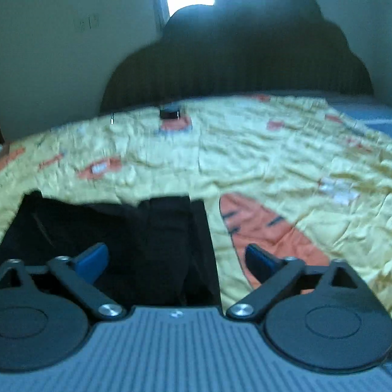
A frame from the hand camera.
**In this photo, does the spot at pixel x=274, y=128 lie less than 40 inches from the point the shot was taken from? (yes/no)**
Yes

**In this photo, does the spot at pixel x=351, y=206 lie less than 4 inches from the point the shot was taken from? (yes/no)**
No

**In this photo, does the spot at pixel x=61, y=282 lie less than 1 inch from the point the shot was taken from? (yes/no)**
No

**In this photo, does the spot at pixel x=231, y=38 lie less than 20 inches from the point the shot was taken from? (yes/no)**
No

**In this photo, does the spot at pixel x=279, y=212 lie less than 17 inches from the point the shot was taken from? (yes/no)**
Yes

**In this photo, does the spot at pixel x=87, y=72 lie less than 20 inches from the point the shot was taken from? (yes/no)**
No

